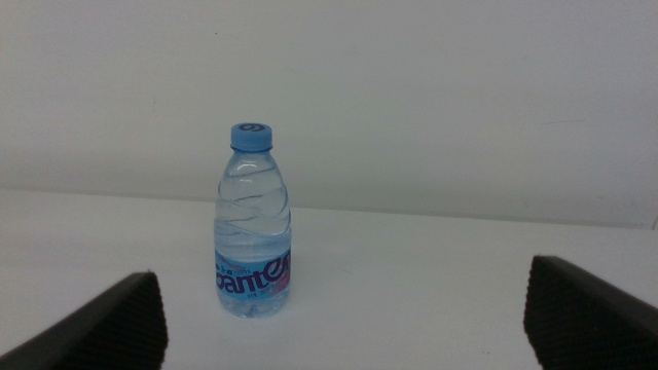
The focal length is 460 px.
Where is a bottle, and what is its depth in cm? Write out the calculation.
Pixel: (252, 210)
Edges: (252, 123), (252, 317)
Apparent size = 317 - 123 = 194 px
Actual size: about 16.5 cm
Depth = focal length * actual size / apparent size = 460 * 16.5 / 194 = 39.1 cm
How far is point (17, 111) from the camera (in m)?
0.613
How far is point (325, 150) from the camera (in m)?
0.629
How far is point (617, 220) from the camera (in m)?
0.661
